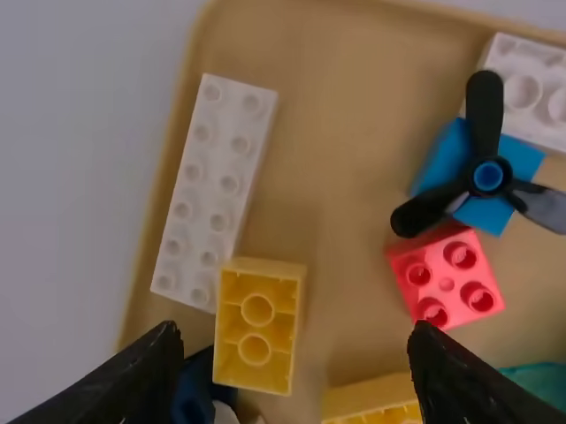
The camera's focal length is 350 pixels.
Using screen coordinates where y increases downward, is the dy needed to move a cursor from the yellow block seen at x=260, y=296 to the propeller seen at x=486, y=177 negative or positive?
=> Negative
After a pan to centre the square block seen at x=488, y=215 that stops halfway, on which side of centre does the square block seen at x=488, y=215 remain, left or right?
=> Right
To tow the propeller farther from the yellow block seen at x=260, y=296, which way should the robot drag it, right or left?
=> Right
If someone wants to set a spoon beside the red block seen at x=447, y=283 on the same side as the gripper, which side, right or left, in the camera's view should they use?
=> Left
To line up the gripper with the propeller, which way, right or left, should the gripper be moved in the camera's view?
=> Right
A tight bounding box around the yellow block seen at x=260, y=296 must grow to also include the square block seen at x=488, y=215. Which side edge has to be pushed outward, the left or right one?
=> Right
